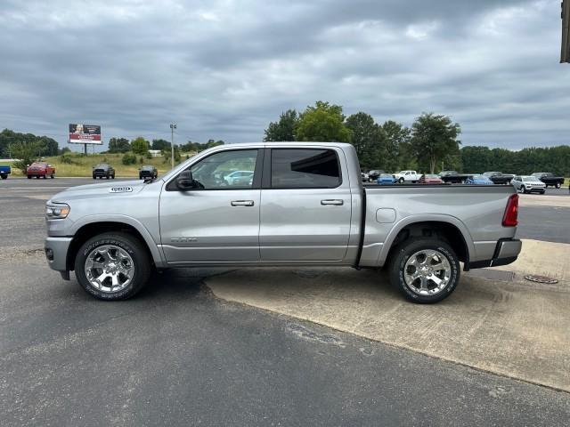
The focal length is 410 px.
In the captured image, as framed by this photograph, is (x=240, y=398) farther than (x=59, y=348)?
No

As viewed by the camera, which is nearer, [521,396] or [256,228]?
[521,396]

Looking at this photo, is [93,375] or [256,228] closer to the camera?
[93,375]

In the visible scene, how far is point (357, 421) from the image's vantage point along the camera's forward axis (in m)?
2.57

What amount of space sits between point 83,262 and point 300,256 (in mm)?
2445

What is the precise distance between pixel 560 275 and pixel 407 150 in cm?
5780

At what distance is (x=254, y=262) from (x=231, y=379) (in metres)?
1.74

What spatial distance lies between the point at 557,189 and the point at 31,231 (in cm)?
4576

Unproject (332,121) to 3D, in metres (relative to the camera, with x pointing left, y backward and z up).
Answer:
(-7.44, -63.66, 14.39)

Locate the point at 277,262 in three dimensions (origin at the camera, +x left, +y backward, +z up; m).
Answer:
(0.09, -4.69, -0.57)

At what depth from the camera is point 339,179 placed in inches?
182

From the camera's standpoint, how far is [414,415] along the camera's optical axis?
2.63m

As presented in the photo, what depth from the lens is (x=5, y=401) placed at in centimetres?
273

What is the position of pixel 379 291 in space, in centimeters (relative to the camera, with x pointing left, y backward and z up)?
(-120, -514, -98)

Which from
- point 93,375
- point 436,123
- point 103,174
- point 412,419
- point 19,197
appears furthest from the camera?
point 436,123

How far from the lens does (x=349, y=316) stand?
4.29 metres

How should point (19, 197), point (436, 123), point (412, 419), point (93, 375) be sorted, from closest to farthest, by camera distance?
point (412, 419) → point (93, 375) → point (19, 197) → point (436, 123)

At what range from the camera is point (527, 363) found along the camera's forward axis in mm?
3312

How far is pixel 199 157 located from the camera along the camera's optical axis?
462cm

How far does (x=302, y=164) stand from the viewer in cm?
466

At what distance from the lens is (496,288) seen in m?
5.32

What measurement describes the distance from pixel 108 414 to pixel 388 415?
1.80 m

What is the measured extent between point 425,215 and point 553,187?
5038 centimetres
